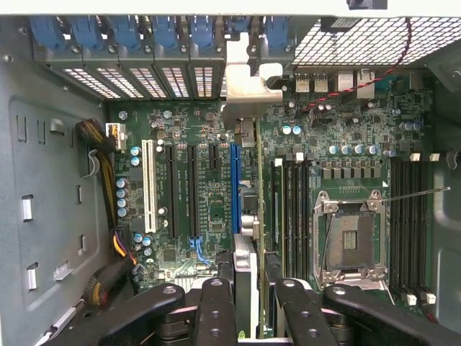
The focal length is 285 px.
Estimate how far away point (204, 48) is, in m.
0.162
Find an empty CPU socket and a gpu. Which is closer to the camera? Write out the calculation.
Empty CPU socket: at (350, 238), depth ≈ 28.7 cm
Gpu: at (249, 267), depth ≈ 13.4 cm
Compare the depths: 13.4 < 28.7
Answer: gpu
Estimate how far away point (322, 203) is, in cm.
28.2
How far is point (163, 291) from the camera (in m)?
0.099
